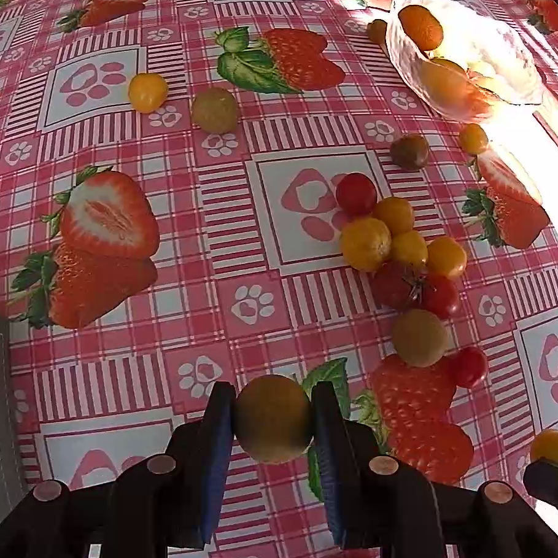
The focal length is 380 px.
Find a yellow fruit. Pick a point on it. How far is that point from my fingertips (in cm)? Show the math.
Where the fingertips would meet: at (273, 394), depth ≈ 13.1 cm
Yellow fruit: at (367, 240), depth ≈ 16.2 cm
Forward = object depth − fingertip depth = 16.2 − 13.1 = 3.1 cm
Right of the fingertips ≈ 4.1 cm
Down from the fingertips ≈ -5.9 cm
Distance = √(forward² + right² + down²) = √(3.1² + 4.1² + (-5.9)²) = 7.8 cm
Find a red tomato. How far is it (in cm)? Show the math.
Position in the image: (356, 191)
Opposite edges: (335, 198), (376, 191)
Apparent size = √((376 − 335)² + (198 − 191)²) = 42 px
True size ≈ 2.0 cm
Depth = focal length × true size / apparent size = 380 × 2.0 / 42 = 18.1 cm
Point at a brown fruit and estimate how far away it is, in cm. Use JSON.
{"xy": [411, 152], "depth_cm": 18.8}
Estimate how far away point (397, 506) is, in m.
0.063
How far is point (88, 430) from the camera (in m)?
0.144
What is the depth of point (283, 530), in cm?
14.1
